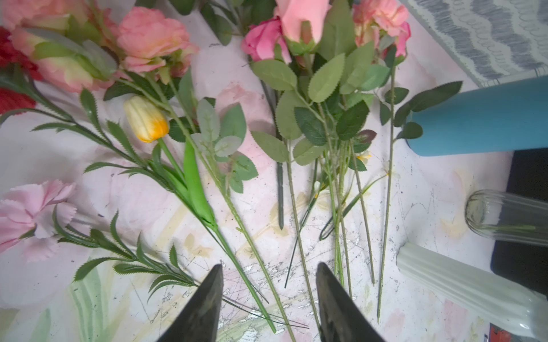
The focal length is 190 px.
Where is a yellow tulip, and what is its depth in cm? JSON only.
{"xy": [147, 120], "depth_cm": 18.7}
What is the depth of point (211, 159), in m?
0.209
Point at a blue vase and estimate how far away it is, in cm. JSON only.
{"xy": [491, 119], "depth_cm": 25.5}
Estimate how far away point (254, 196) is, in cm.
26.2
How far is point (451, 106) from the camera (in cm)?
29.8
